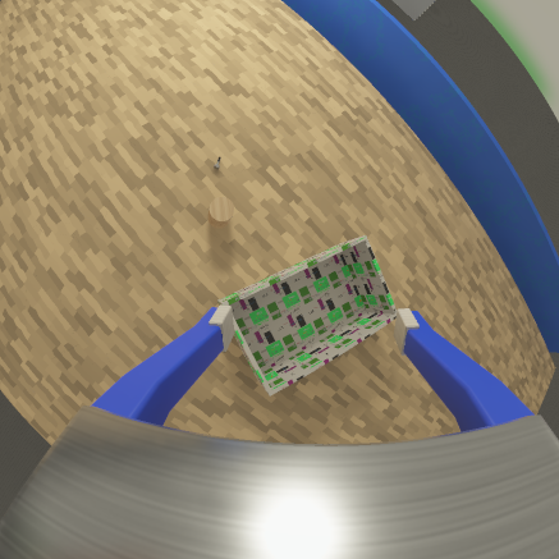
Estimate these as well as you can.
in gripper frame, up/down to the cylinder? Target offset 0.6 centimeters up.
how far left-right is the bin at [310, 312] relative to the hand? It comes to 1.1 centimeters left.
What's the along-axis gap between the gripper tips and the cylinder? Around 25.8 centimeters to go.
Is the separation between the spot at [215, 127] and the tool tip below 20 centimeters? no
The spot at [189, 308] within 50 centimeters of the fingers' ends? yes
